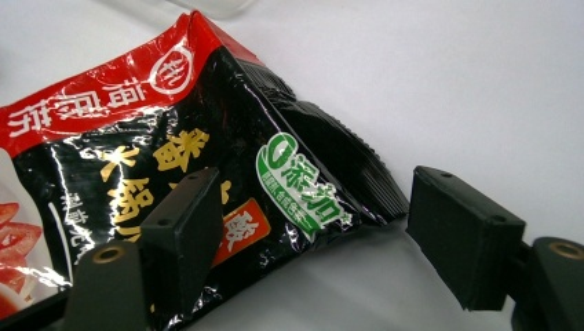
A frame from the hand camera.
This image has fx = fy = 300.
Input: depth from camera for the spot at pixel 424,258
Output: Roughly 11.1 cm.
Input: i need the depth for the spot at pixel 134,167
Output: Roughly 13.2 cm.
Input: Compute the depth of the spot at pixel 317,24 in camera coordinates.
Output: Roughly 19.1 cm.
